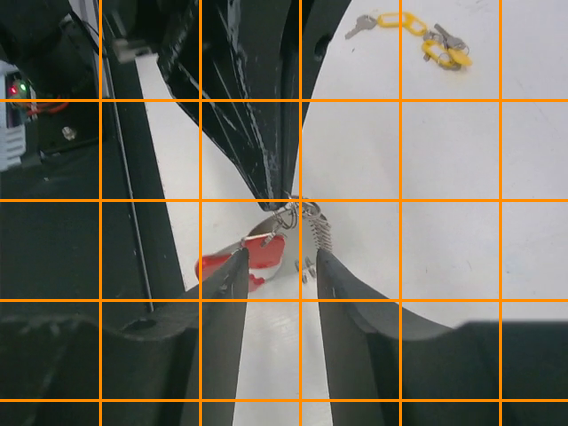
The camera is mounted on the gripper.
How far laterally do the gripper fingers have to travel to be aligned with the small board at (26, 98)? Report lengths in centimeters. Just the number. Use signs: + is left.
+31.2
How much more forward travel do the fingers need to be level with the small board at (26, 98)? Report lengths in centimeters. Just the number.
29.2
